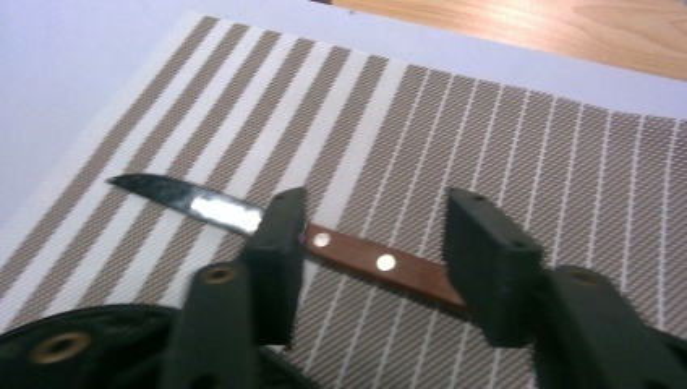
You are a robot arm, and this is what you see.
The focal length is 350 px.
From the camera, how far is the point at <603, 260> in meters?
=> 0.141 m
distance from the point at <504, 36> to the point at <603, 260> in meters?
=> 0.147 m
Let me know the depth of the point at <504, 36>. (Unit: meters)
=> 0.218 m
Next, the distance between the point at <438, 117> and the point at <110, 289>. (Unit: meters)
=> 0.171 m
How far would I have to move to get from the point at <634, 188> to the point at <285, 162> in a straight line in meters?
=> 0.157 m
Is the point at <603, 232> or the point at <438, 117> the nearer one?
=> the point at <603, 232>
